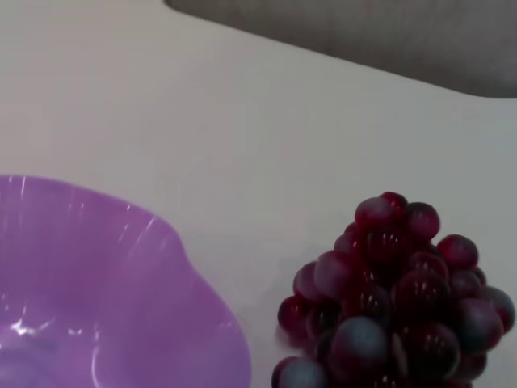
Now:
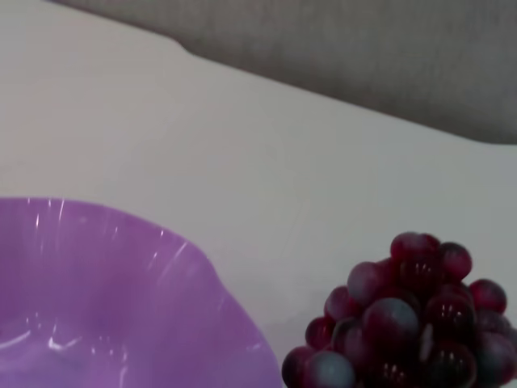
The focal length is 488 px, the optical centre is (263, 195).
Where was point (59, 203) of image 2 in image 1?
[20, 179]
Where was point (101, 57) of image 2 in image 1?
[79, 19]
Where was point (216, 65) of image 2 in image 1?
[200, 22]
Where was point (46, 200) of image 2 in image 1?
[8, 176]
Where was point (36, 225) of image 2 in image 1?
out of view
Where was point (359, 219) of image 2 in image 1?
[348, 183]
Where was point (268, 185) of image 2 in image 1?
[253, 150]
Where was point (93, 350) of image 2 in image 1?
[65, 332]
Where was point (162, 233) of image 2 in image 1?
[129, 208]
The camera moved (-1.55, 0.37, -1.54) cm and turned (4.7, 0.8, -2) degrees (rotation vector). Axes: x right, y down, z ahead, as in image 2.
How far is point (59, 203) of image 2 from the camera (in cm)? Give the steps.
Match in image 1: (20, 179)
Lens distortion: small
Corrected for the turn = (20, 179) rotated by (-4.7, -0.8, 2) degrees = (11, 210)
Parallax in x = 11 - 59 = -48 px
Pixels from centre = 11 - 263 = -252 px
Depth = (focal length · move right - pixels from centre · move ahead) / parallax = (488 · (-1.55) - (-252) · (-1.54)) / (-48) = (-756.4 - 388.08) / (-48) = -1144.48 / (-48) = 23.8 cm
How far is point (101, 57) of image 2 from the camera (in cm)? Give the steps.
Match in image 1: (79, 19)
Lens distortion: small
Corrected for the turn = (79, 19) rotated by (-4.7, -0.8, 2) degrees = (82, 56)
Parallax in x = 82 - 101 = -19 px
Pixels from centre = 82 - 263 = -181 px
Depth = (focal length · move right - pixels from centre · move ahead) / parallax = (488 · (-1.55) - (-181) · (-1.54)) / (-19) = (-756.4 - 278.74) / (-19) = -1035.14 / (-19) = 54.5 cm
